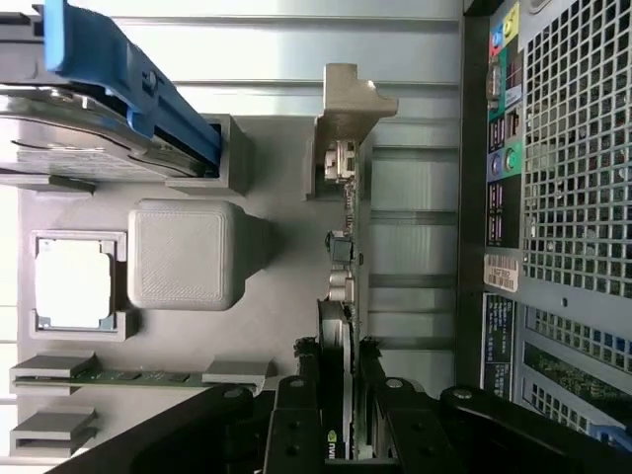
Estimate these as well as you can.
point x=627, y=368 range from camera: 129 millimetres.
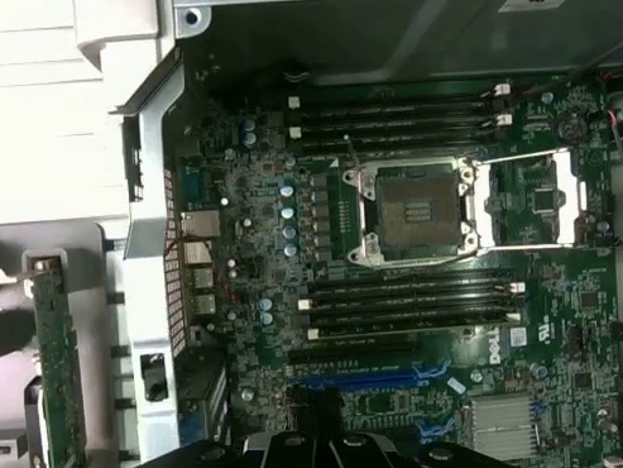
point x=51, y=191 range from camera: 360 millimetres.
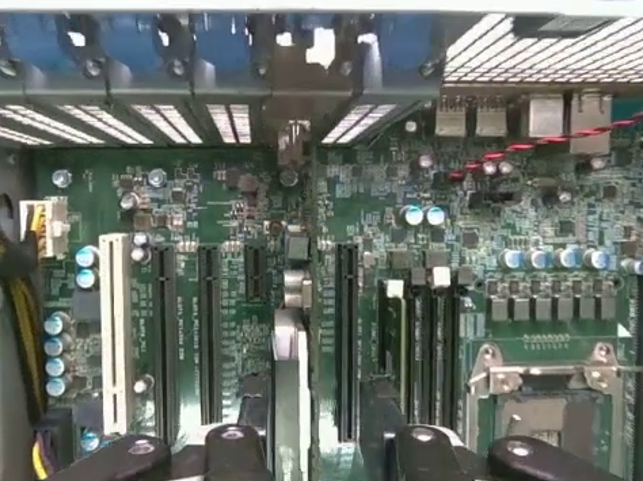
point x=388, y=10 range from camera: 91 millimetres.
